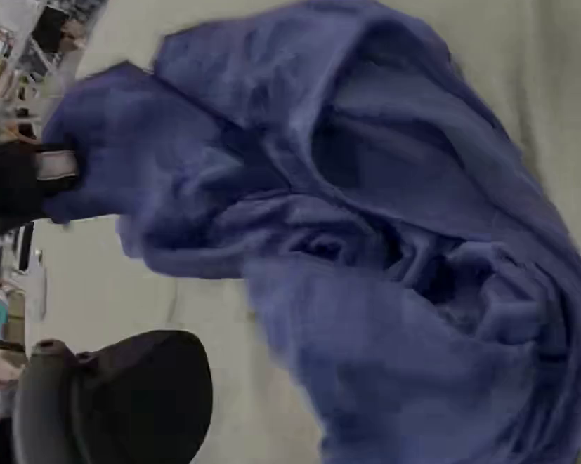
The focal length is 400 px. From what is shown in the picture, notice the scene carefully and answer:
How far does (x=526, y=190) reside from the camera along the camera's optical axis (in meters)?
0.14

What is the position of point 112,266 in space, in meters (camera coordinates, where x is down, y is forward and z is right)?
(0.050, 0.480, -0.223)

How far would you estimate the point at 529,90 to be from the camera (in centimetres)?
15.3

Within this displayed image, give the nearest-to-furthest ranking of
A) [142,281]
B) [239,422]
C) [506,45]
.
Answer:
[506,45] < [239,422] < [142,281]

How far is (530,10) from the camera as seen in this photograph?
157 mm

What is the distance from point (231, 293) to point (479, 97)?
0.678ft

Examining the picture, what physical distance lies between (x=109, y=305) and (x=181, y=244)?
257 mm

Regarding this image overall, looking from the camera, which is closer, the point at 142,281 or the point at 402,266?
the point at 402,266

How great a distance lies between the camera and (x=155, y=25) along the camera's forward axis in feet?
2.02

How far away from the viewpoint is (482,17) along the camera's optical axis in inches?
6.99

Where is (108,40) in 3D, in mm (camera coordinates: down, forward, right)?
(-448, 916, -505)

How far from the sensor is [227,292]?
29.0 centimetres

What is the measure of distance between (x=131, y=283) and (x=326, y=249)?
0.939ft

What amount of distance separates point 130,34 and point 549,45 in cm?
81.6

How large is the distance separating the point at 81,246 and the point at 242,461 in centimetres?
47.4

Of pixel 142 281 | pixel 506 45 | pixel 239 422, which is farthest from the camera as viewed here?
pixel 142 281

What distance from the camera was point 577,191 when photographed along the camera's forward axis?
0.13 metres

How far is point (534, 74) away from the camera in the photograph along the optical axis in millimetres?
152

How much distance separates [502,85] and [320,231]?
123 millimetres

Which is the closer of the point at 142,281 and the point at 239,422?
the point at 239,422

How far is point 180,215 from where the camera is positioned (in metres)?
0.27

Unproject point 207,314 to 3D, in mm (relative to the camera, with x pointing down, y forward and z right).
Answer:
(62, 304, -64)
